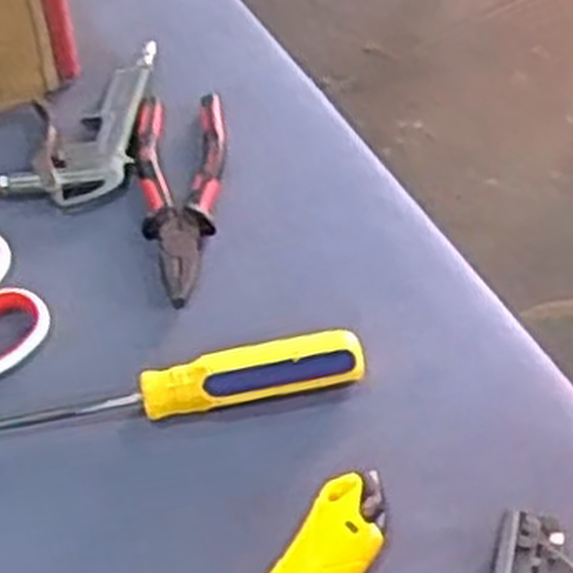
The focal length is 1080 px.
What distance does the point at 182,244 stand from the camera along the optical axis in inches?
24.03

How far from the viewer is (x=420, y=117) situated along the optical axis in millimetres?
1713

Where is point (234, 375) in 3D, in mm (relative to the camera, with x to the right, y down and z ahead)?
(-26, 45, 539)

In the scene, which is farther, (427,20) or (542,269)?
(427,20)

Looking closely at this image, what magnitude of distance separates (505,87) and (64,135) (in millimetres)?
1205

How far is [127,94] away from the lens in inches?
26.87

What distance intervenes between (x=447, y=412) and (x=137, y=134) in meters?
0.26

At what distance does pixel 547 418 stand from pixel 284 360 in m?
0.14

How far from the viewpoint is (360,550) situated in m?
0.49

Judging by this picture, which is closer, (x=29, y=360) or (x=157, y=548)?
(x=157, y=548)

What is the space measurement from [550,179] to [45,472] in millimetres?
1192

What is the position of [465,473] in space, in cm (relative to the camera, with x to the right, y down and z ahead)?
(9.1, 9.5, 54.1)

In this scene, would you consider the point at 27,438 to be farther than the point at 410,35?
No

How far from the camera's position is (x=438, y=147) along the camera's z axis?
1.67 m

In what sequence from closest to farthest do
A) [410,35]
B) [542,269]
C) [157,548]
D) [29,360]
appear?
1. [157,548]
2. [29,360]
3. [542,269]
4. [410,35]

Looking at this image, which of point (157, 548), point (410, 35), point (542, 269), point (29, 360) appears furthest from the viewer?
point (410, 35)

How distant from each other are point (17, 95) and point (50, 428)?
0.25 metres

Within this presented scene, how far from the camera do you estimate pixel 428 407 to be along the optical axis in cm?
56.3

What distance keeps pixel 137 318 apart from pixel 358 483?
158 mm

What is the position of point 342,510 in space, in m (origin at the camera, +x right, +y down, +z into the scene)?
(0.026, 0.105, 0.500)

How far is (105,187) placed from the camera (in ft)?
2.09

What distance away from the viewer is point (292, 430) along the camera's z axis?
1.794ft

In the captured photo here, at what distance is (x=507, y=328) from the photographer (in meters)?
0.59
